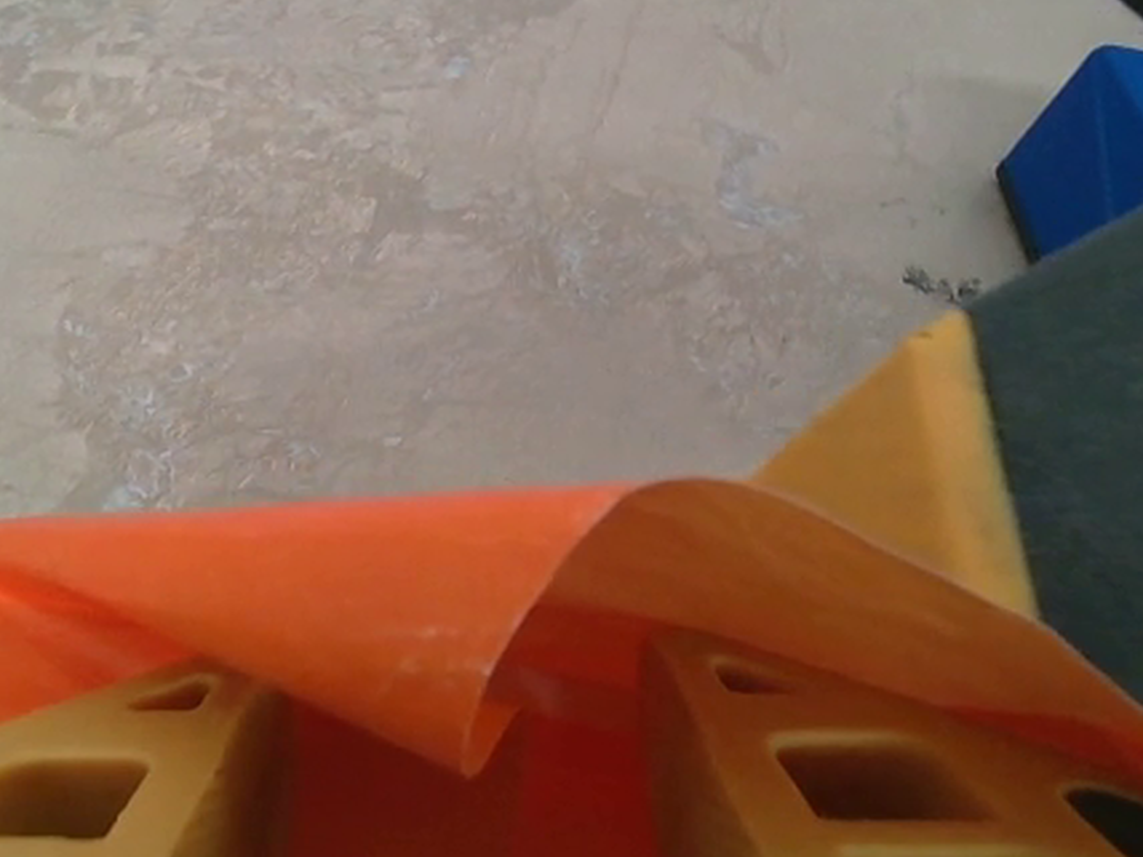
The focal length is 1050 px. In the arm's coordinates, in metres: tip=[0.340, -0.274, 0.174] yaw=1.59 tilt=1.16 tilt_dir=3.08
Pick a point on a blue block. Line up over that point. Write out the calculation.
Blue block: pixel (1104, 150)
Where the gripper would land: (457, 682)
Error right in the image ≈ 0.249 m
Error up in the image ≈ 0.240 m
Image right, in the arm's axes = (cos(yaw), sin(yaw)) = (cos(1.59), sin(1.59)) = (-0.019, 1.000)
Image up, in the arm's axes = (-sin(yaw), cos(yaw)) = (-1.000, -0.019)
Move = error right × image right + error up × image up = 0.249 × (-0.019, 1.000) + 0.240 × (-1.000, -0.019) = (-0.245, 0.244) m
Goal = tip + move = (0.340, -0.274) + (-0.245, 0.244) = (0.095, -0.030) m
Distance to move = √((-0.245)² + 0.244²) = 0.346 m
Lined up before the move (within 0.02 m)? 0.346 ≥ 0.02, so no
